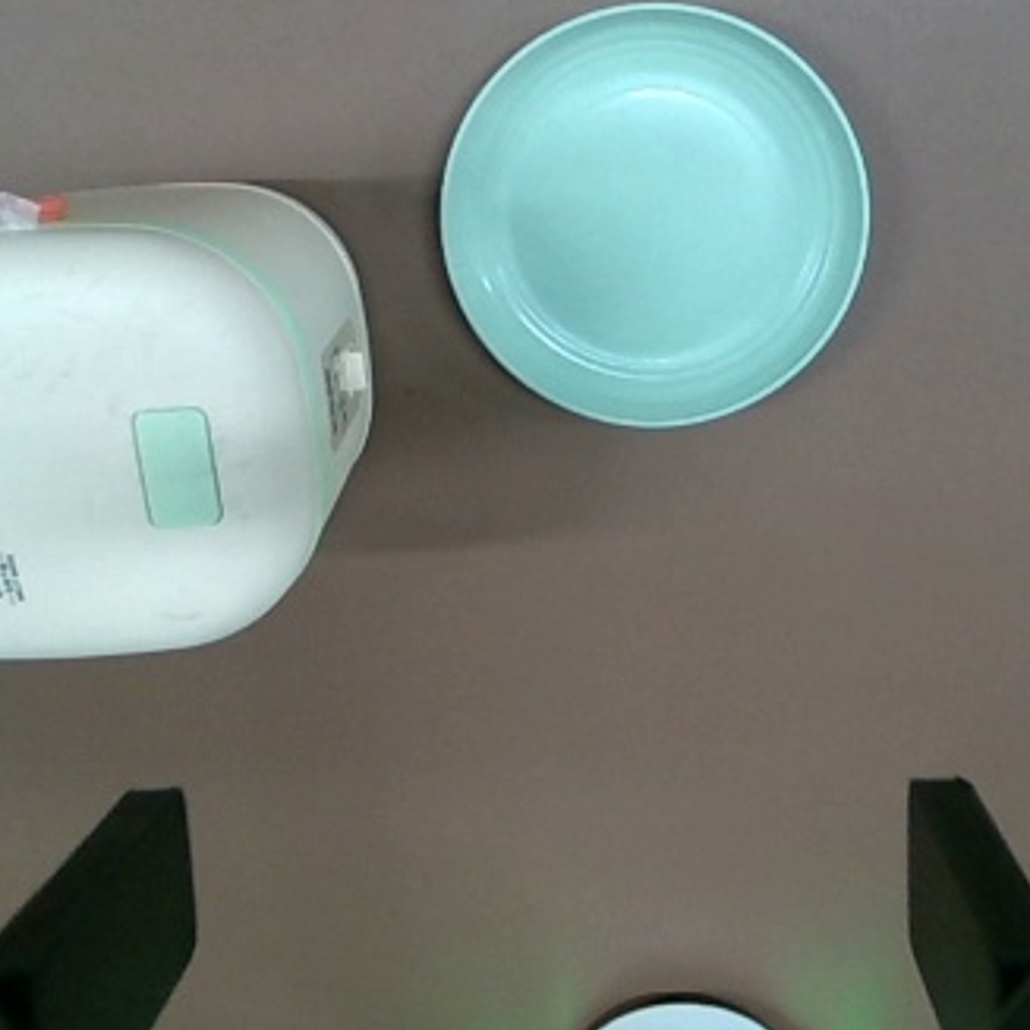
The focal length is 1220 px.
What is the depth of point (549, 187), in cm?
57.8
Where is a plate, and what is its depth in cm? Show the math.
Location: (656, 184)
Edges: (442, 215), (867, 215)
Size in the image = 867 - 442 = 425 px
True size ~ 19.8 cm
Depth = focal length * true size / size in the image = 1220 * 19.8 / 425 = 56.8 cm
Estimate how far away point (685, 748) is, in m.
0.670
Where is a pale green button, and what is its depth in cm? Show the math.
Location: (171, 436)
Edges: (168, 410), (186, 528)
Size in the image = sqrt((186 - 168)**2 + (528 - 410)**2) = 119 px
True size ~ 4.4 cm
Depth = focal length * true size / size in the image = 1220 * 4.4 / 119 = 45.1 cm
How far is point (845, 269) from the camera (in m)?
0.575
